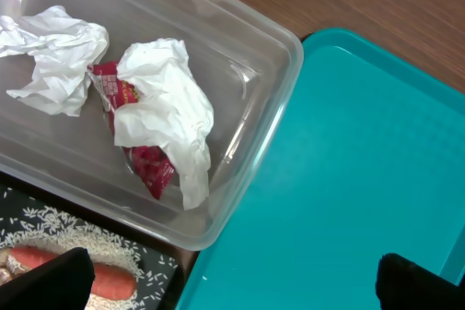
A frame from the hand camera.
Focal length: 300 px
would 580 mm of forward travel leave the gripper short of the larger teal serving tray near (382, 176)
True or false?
False.
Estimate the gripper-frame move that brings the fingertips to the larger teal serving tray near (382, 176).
Move the gripper 17.4 cm right, 10.2 cm down and 23.7 cm forward.
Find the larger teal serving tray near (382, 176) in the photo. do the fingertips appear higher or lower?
The fingertips are lower in the photo.
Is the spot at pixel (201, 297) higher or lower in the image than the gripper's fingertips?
The spot at pixel (201, 297) is lower in the image.
